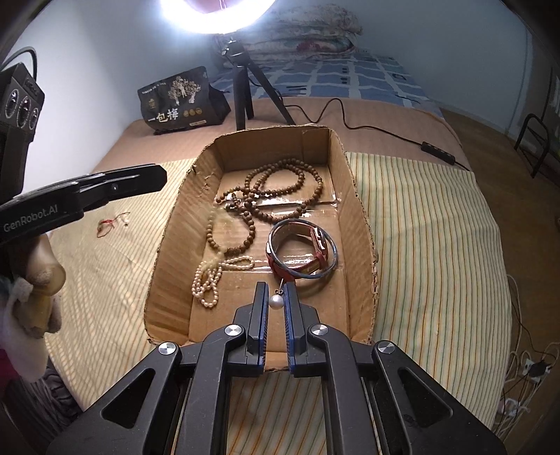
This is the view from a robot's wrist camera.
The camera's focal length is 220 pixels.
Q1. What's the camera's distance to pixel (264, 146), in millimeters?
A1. 277 millimeters

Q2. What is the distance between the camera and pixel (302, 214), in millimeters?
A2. 245 millimeters

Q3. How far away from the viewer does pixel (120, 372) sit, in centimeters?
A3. 16.8 centimeters

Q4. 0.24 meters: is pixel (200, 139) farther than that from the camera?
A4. Yes

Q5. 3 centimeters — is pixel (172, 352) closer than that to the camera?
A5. No

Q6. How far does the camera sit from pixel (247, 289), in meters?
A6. 0.203 meters

